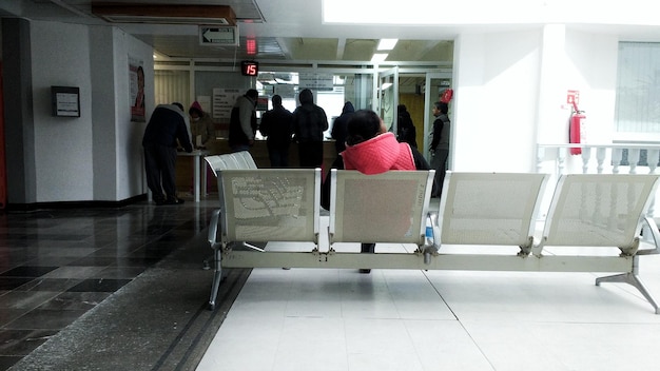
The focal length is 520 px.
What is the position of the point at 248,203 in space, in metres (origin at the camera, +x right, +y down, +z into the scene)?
(-0.52, 0.12, 3.32)

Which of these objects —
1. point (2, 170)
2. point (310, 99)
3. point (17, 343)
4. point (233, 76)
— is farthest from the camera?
point (233, 76)

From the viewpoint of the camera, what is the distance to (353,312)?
10.5 ft

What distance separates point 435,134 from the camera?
8.23 meters

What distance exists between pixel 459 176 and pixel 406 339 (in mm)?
1078

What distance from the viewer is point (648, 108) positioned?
7043 mm

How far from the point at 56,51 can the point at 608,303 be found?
7179 mm

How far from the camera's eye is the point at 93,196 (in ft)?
24.6

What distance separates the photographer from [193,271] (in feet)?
13.5

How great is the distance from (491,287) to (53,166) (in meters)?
6.12

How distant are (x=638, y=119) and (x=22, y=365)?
24.6ft

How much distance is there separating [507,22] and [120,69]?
5.38 m

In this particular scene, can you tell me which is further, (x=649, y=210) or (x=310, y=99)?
(x=310, y=99)

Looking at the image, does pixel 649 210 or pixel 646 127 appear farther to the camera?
pixel 646 127

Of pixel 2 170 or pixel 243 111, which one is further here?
pixel 243 111

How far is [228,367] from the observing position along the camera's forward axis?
95.5 inches

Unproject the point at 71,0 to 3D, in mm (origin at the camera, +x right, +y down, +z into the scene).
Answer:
(-2955, -2112, 5934)

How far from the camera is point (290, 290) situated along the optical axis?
144 inches

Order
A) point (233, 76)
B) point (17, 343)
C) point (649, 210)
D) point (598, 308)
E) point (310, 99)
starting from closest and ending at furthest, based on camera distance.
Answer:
point (17, 343)
point (598, 308)
point (649, 210)
point (310, 99)
point (233, 76)

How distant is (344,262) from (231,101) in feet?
25.8

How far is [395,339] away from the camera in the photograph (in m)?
2.77

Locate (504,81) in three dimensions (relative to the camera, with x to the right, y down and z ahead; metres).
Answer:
(2.29, -1.36, 6.82)

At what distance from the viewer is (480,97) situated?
694 centimetres
